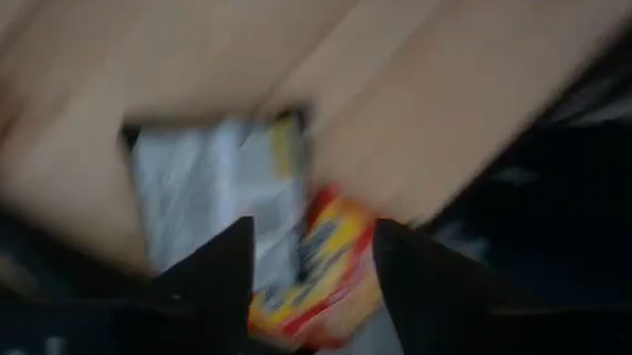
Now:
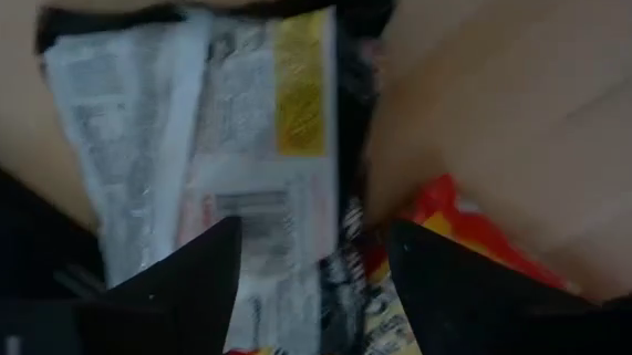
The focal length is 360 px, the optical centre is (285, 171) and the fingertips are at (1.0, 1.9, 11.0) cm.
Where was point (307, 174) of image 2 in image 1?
[286, 190]
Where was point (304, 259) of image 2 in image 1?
[286, 228]
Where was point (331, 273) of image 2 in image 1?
[299, 232]
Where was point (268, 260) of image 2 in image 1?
[267, 232]
